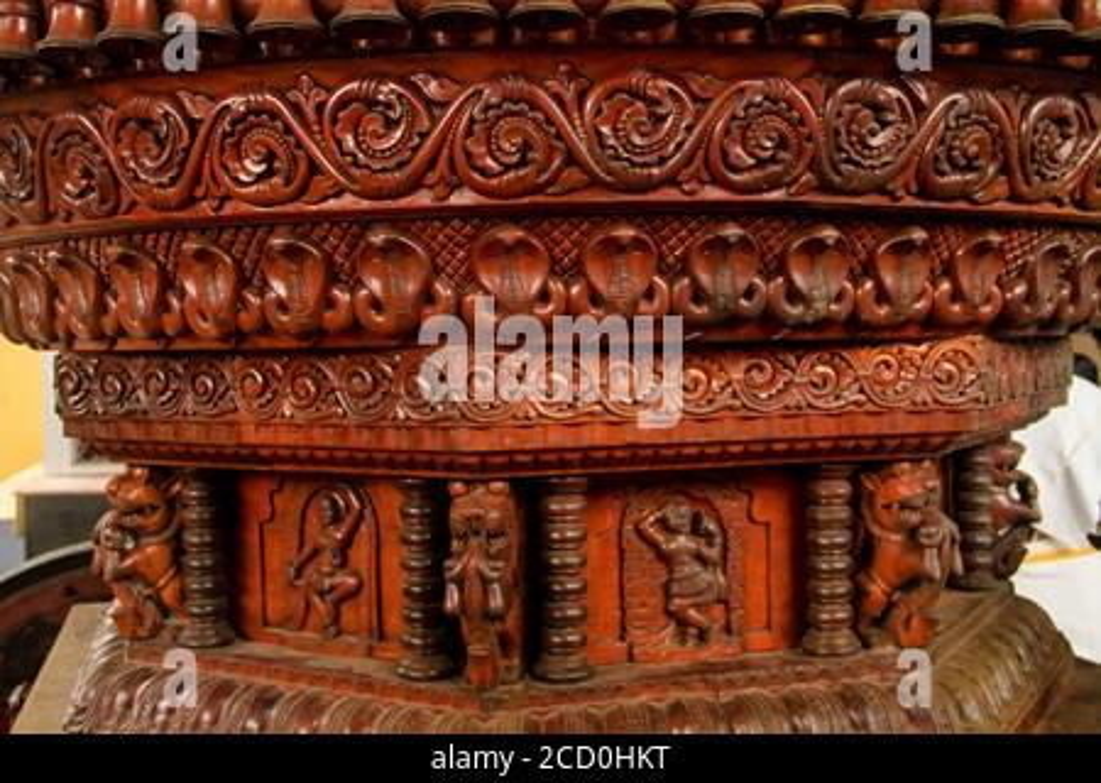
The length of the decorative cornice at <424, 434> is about 1.2 meters.
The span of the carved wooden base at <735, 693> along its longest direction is 1.2 meters.
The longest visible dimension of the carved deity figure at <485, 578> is 0.2 meters.
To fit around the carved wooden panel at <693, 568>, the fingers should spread 0.3 meters.
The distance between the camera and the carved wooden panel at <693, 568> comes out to 2.0 meters.
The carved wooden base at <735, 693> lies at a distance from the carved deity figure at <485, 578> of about 0.4 meters.
